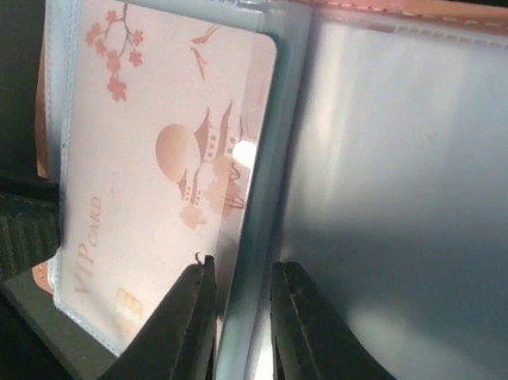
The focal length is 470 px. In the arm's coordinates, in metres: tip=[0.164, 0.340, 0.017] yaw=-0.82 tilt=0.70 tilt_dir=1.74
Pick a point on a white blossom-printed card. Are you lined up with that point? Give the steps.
White blossom-printed card: at (172, 87)
Going straight down, the gripper lands at: (243, 287)
Gap right in the image ~ -0.014 m
Gap up in the image ~ 0.041 m
Image right, in the arm's axes = (cos(yaw), sin(yaw)) = (cos(-0.82), sin(-0.82)) = (0.682, -0.731)
Image up, in the arm's axes = (-sin(yaw), cos(yaw)) = (0.731, 0.682)
Move = gap right * image right + gap up * image up = -0.014 * (0.682, -0.731) + 0.041 * (0.731, 0.682) = (0.020, 0.038) m
Goal = tip + move = (0.164, 0.340) + (0.020, 0.038) = (0.184, 0.378) m
Distance to move = sqrt(0.020**2 + 0.038**2) = 0.043 m
Lined up (within 0.02 m)? 0.043 >= 0.02, so no
